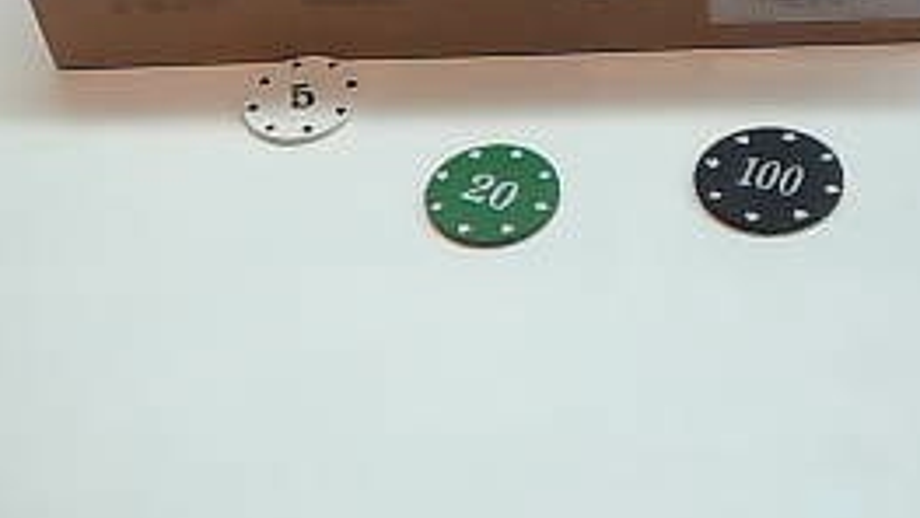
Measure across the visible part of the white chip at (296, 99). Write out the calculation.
True size ≈ 3.6 cm
Endpoints: (246, 99), (355, 99)
Size in the image = 355 − 246 = 109 px
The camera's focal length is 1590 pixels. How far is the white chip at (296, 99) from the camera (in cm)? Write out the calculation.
Depth = focal length × true size / size in the image = 1590 × 3.6 / 109 = 52.5 cm
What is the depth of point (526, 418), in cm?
39.8
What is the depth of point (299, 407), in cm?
41.6
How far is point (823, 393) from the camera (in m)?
0.385
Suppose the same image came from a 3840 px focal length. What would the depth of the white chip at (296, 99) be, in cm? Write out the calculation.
Depth = focal length × true size / size in the image = 3840 × 3.6 / 109 = 126.8 cm
